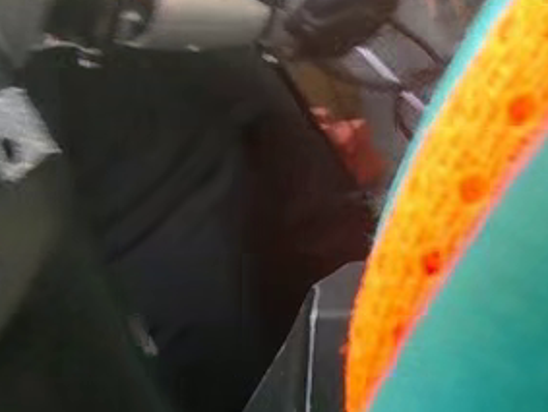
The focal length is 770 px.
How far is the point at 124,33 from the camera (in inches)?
13.13

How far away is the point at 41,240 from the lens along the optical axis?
0.753 feet

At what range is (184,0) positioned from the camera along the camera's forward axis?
1.134ft

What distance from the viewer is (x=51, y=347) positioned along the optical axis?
227mm

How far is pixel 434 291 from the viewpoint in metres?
0.053

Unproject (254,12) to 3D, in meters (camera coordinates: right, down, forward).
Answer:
(-0.009, -0.095, 0.378)

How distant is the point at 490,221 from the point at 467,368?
0.40 inches

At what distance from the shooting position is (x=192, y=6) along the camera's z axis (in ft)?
1.149

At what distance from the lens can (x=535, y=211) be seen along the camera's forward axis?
4.9cm

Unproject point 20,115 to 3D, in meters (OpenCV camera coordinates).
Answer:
(-0.076, -0.027, 0.239)

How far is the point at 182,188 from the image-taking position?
0.574 m

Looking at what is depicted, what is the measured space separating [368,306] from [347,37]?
13.76 inches

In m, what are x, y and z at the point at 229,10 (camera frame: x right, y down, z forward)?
(-0.020, -0.092, 0.366)

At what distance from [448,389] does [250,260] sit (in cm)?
55.6

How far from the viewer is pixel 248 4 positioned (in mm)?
373

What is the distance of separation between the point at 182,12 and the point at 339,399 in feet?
0.973
